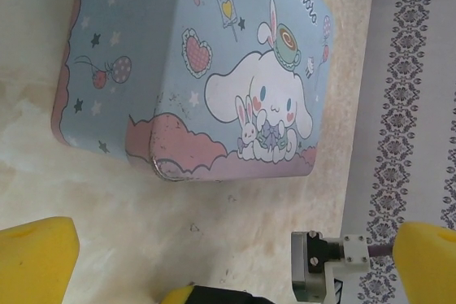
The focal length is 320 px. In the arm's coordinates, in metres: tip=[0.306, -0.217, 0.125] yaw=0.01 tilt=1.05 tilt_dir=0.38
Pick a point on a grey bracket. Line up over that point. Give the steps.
Grey bracket: at (327, 267)
Going straight down, the gripper lands at: (39, 173)
Gap right in the image ≈ 0.129 m
Gap up in the image ≈ -0.082 m
Image right, in the arm's axes = (cos(yaw), sin(yaw)) = (cos(0.01), sin(0.01)) = (1.000, 0.010)
Image up, in the arm's axes = (-sin(yaw), cos(yaw)) = (-0.010, 1.000)
Move = gap right * image right + gap up * image up = 0.129 * (1.000, 0.010) + (-0.082) * (-0.010, 1.000) = (0.130, -0.081) m
Target = tip + move = (0.306, -0.217) + (0.130, -0.081) = (0.436, -0.298) m
Distance to move = sqrt(0.130^2 + (-0.081)^2) = 0.153 m
Lined up before moving (within 0.02 m)? 0.153 >= 0.02, so no
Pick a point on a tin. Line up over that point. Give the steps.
Tin: at (223, 43)
Going straight down, the gripper lands at: (39, 173)
Gap right in the image ≈ 0.042 m
Gap up in the image ≈ 0.061 m
Image right, in the arm's axes = (cos(yaw), sin(yaw)) = (cos(0.01), sin(0.01)) = (1.000, 0.010)
Image up, in the arm's axes = (-sin(yaw), cos(yaw)) = (-0.010, 1.000)
Move = gap right * image right + gap up * image up = 0.042 * (1.000, 0.010) + 0.061 * (-0.010, 1.000) = (0.041, 0.061) m
Target = tip + move = (0.306, -0.217) + (0.041, 0.061) = (0.347, -0.156) m
Distance to move = sqrt(0.041^2 + 0.061^2) = 0.073 m
Lined up before moving (within 0.02 m)? 0.073 >= 0.02, so no
